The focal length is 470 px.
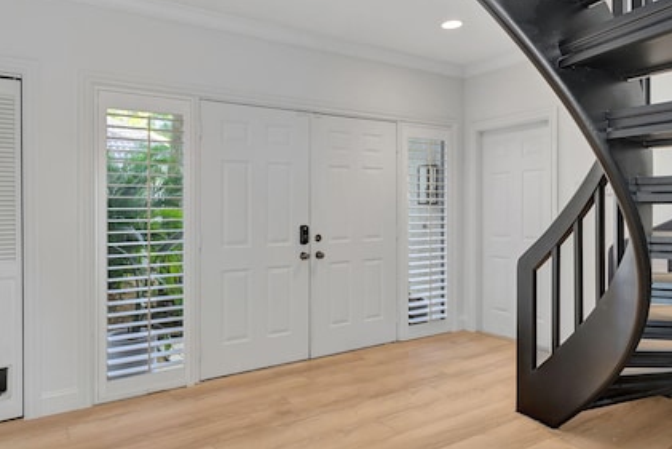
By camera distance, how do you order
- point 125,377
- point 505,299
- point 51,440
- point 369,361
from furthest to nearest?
point 505,299
point 369,361
point 125,377
point 51,440

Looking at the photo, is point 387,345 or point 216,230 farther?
point 387,345

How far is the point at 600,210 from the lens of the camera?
212 cm

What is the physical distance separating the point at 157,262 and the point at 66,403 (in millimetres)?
937

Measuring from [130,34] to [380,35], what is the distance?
1792 mm

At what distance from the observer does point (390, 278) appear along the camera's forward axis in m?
4.08

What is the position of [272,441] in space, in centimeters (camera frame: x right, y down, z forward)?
(-32, 109, 242)

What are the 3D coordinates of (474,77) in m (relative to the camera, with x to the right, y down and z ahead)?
(1.30, -1.38, 4.35)

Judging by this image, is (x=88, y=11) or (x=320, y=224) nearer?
(x=88, y=11)

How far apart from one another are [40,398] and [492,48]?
13.3 feet

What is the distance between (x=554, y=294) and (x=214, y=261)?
2.13 m

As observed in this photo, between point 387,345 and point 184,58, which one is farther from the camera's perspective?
point 387,345

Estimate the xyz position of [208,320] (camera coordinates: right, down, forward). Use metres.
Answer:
(-0.87, 0.65, 3.24)

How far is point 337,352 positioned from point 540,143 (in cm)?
243

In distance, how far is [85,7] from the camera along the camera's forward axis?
9.05 ft

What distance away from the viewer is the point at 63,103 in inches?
107

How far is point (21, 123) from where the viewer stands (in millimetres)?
2622

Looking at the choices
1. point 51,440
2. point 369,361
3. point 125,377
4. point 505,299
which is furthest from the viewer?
point 505,299

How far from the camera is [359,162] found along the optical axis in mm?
3868

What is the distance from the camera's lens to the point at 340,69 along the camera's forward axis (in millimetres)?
3732

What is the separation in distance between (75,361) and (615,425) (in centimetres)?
305

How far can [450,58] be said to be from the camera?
413 cm

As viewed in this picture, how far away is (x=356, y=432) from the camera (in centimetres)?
251
